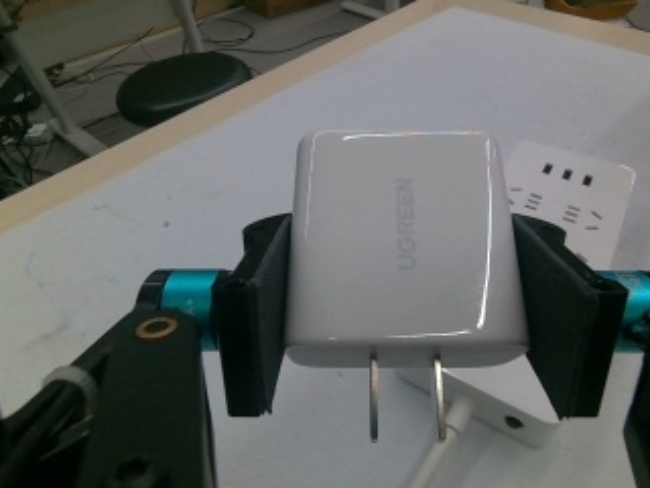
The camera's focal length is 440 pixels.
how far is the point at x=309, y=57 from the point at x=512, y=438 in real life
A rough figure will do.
Just about 47 cm.
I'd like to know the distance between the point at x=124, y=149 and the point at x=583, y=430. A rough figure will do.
Around 44 cm, point to point.
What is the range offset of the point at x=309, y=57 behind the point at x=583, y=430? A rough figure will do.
Around 33 cm deeper.
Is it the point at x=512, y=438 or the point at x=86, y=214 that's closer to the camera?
The point at x=512, y=438, I think.
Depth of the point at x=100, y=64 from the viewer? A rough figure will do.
Close to 213 cm.
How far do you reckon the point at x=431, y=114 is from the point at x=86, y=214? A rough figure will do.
My estimate is 32 cm.
